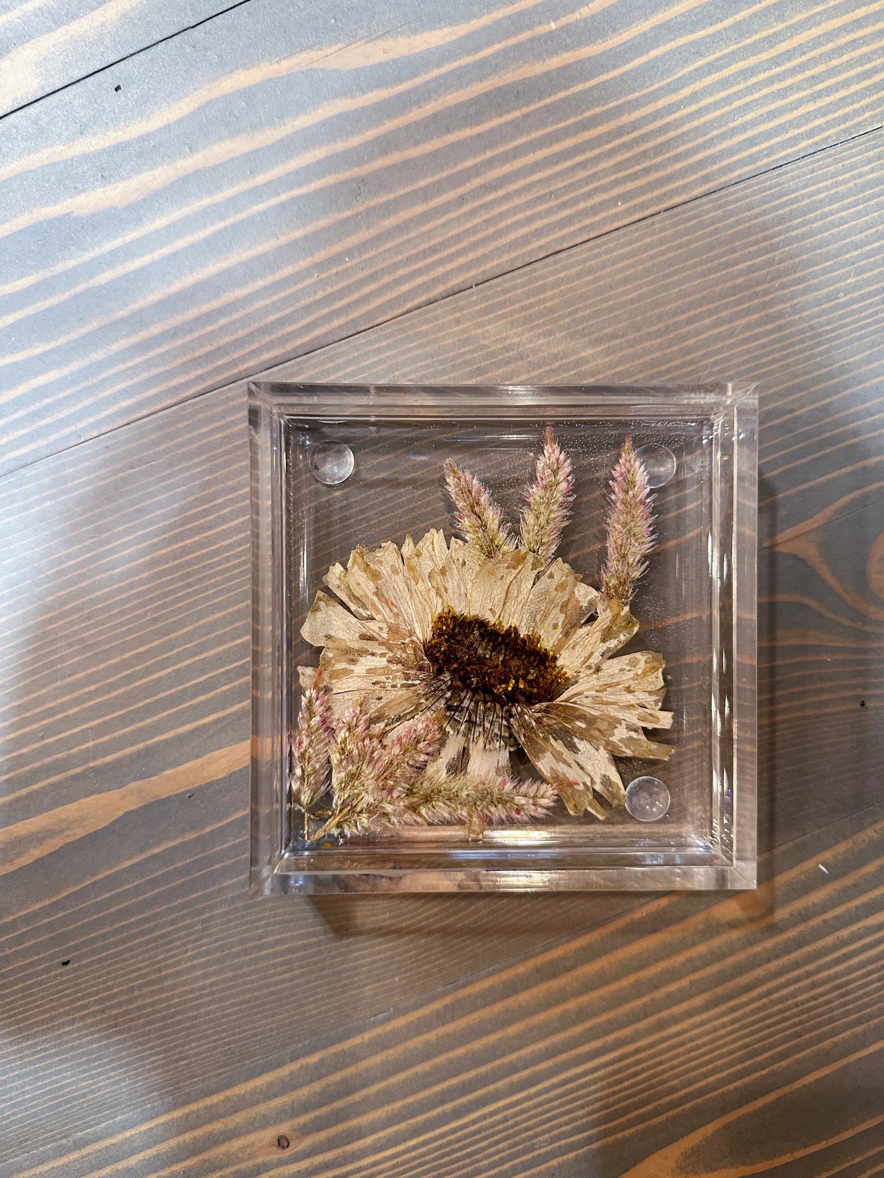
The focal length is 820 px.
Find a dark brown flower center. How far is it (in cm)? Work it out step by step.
Pixel: (492, 662)
Edges: (429, 638), (561, 688)
Size in the image = √((561 − 429)² + (688 − 638)²) = 141 px
Real size ≈ 2.7 cm
Depth = focal length × real size / size in the image = 820 × 2.7 / 141 = 15.7 cm
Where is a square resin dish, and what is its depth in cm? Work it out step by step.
Pixel: (673, 602)
Edges: (267, 383), (755, 885)
Size in the image = √((755 − 267)² + (885 − 383)²) = 700 px
Real size ≈ 14.2 cm
Depth = focal length × real size / size in the image = 820 × 14.2 / 700 = 16.6 cm
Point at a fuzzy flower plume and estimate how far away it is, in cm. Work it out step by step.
Pixel: (627, 528)
Edges: (621, 604), (631, 438)
Size in the image = √((631 − 621)² + (604 − 438)²) = 166 px
Real size ≈ 3.3 cm
Depth = focal length × real size / size in the image = 820 × 3.3 / 166 = 16.3 cm
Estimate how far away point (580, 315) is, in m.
0.172
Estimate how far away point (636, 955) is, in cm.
17.2
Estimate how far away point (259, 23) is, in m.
0.171
